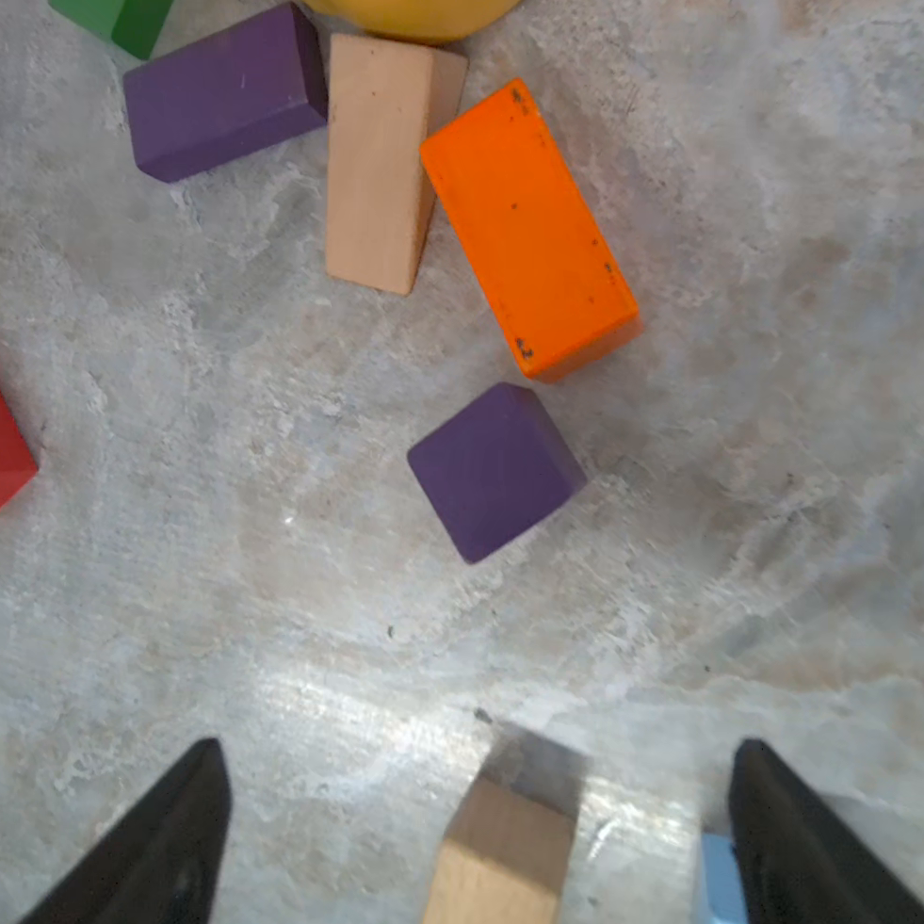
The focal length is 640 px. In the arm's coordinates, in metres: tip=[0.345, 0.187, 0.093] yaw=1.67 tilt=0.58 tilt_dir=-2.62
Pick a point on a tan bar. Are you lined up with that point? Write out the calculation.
Tan bar: at (380, 160)
Spot straight below the gripper: (577, 629)
Offset right in the picture ≈ -0.050 m
Offset up in the picture ≈ 0.120 m
Picture right, in the arm's axes = (cos(yaw), sin(yaw)) = (cos(1.67), sin(1.67)) = (-0.099, 0.995)
Picture up, in the arm's axes = (-sin(yaw), cos(yaw)) = (-0.995, -0.099)
Move = offset right · picture right + offset up · picture up = -0.050 · (-0.099, 0.995) + 0.120 · (-0.995, -0.099) = (-0.114, -0.062) m
New position = tip + move = (0.345, 0.187) + (-0.114, -0.062) = (0.231, 0.125) m
Length of the move = √((-0.114)² + (-0.062)²) = 0.130 m
Lined up (within 0.02 m)? 0.130 ≥ 0.02, so no
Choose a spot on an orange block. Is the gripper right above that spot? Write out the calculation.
Orange block: at (526, 228)
Spot straight below the gripper: (577, 629)
Offset right in the picture ≈ -0.007 m
Offset up in the picture ≈ 0.094 m
Picture right, in the arm's axes = (cos(yaw), sin(yaw)) = (cos(1.67), sin(1.67)) = (-0.099, 0.995)
Picture up, in the arm's axes = (-sin(yaw), cos(yaw)) = (-0.995, -0.099)
Move = offset right · picture right + offset up · picture up = -0.007 · (-0.099, 0.995) + 0.094 · (-0.995, -0.099) = (-0.093, -0.016) m
New position = tip + move = (0.345, 0.187) + (-0.093, -0.016) = (0.252, 0.171) m
Length of the move = √((-0.093)² + (-0.016)²) = 0.094 m
Lined up (within 0.02 m)? 0.094 ≥ 0.02, so no
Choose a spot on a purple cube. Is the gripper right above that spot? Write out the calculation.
Purple cube: at (490, 469)
Spot straight below the gripper: (577, 629)
Offset right in the picture ≈ -0.017 m
Offset up in the picture ≈ 0.042 m
Picture right, in the arm's axes = (cos(yaw), sin(yaw)) = (cos(1.67), sin(1.67)) = (-0.099, 0.995)
Picture up, in the arm's axes = (-sin(yaw), cos(yaw)) = (-0.995, -0.099)
Move = offset right · picture right + offset up · picture up = -0.017 · (-0.099, 0.995) + 0.042 · (-0.995, -0.099) = (-0.040, -0.021) m
New position = tip + move = (0.345, 0.187) + (-0.040, -0.021) = (0.305, 0.166) m
Length of the move = √((-0.040)² + (-0.021)²) = 0.045 m
Lined up (within 0.02 m)? 0.045 ≥ 0.02, so no
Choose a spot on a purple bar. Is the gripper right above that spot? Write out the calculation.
Purple bar: at (221, 93)
Spot straight below the gripper: (577, 629)
Offset right in the picture ≈ -0.098 m
Offset up in the picture ≈ 0.140 m
Picture right, in the arm's axes = (cos(yaw), sin(yaw)) = (cos(1.67), sin(1.67)) = (-0.099, 0.995)
Picture up, in the arm's axes = (-sin(yaw), cos(yaw)) = (-0.995, -0.099)
Move = offset right · picture right + offset up · picture up = -0.098 · (-0.099, 0.995) + 0.140 · (-0.995, -0.099) = (-0.130, -0.111) m
New position = tip + move = (0.345, 0.187) + (-0.130, -0.111) = (0.215, 0.076) m
Length of the move = √((-0.130)² + (-0.111)²) = 0.171 m
Lined up (within 0.02 m)? 0.171 ≥ 0.02, so no
